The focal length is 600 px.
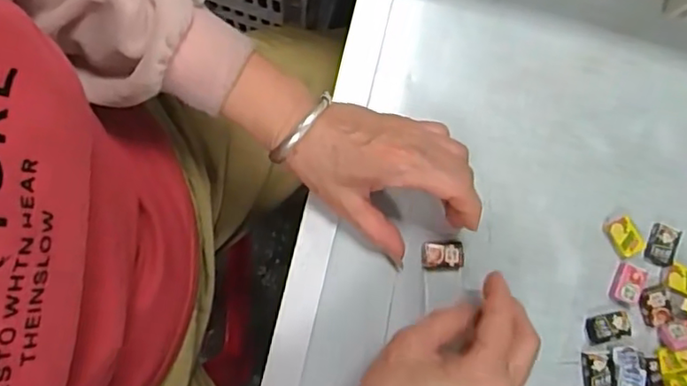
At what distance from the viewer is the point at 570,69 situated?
435 millimetres

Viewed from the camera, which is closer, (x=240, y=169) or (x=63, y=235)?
(x=63, y=235)

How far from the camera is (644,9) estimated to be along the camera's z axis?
1.451ft

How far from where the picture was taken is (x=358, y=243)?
0.408 meters

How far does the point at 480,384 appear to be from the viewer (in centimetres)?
31.7

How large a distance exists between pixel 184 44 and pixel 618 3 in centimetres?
31.7

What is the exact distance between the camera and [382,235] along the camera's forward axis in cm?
39.0

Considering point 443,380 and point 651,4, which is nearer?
point 443,380

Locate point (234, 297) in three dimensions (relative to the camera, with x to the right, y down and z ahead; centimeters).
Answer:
(-18.3, 17.3, 100.8)

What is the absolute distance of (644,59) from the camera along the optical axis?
17.24 inches

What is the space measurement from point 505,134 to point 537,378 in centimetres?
16.8

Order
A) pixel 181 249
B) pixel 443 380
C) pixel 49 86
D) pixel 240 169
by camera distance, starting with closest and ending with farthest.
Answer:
pixel 49 86
pixel 443 380
pixel 181 249
pixel 240 169

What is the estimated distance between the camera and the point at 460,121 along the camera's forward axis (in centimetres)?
42.1

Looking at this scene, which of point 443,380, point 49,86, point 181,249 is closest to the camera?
point 49,86

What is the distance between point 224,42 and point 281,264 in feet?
2.292

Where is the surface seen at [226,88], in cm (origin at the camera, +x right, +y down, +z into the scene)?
(-6.9, -6.2, 35.1)

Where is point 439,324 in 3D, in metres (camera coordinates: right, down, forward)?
(0.054, 0.074, 0.345)

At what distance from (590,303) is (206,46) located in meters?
0.304

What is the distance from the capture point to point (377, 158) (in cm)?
35.5

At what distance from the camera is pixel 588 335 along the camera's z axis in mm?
416

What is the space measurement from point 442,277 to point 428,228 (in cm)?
3.4

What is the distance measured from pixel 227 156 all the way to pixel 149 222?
0.396 feet

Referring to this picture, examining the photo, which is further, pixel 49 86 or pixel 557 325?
pixel 557 325
